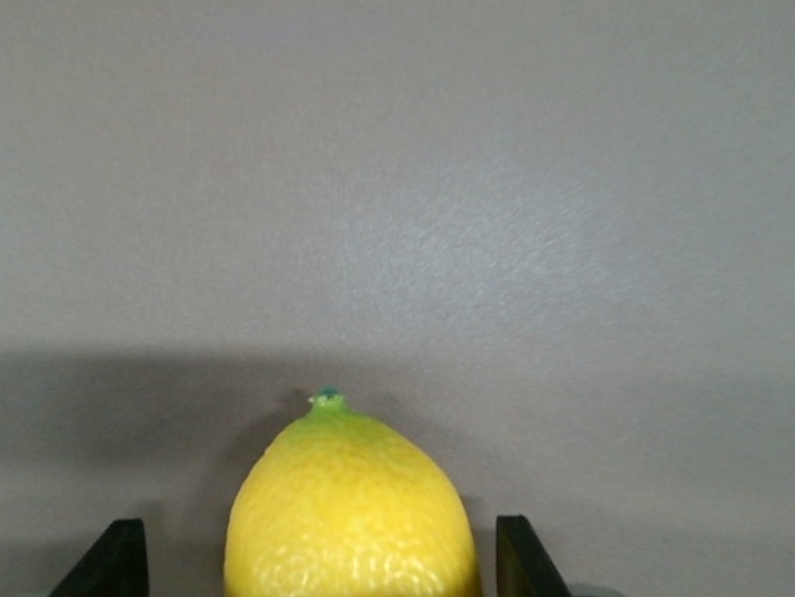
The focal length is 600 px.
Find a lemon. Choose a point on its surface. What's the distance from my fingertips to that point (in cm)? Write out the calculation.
Where the fingertips would meet: at (322, 526), depth ≈ 16.4 cm
Lemon: at (352, 577), depth ≈ 11.1 cm
Forward = object depth - fingertip depth = 11.1 - 16.4 = -5.3 cm
Right of the fingertips ≈ 0.9 cm
Down from the fingertips ≈ -0.9 cm
Total distance = √(forward² + right² + down²) = √((-5.3)² + 0.9² + (-0.9)²) = 5.5 cm
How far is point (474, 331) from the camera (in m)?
0.168
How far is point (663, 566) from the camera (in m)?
0.168
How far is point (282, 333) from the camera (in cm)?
16.7
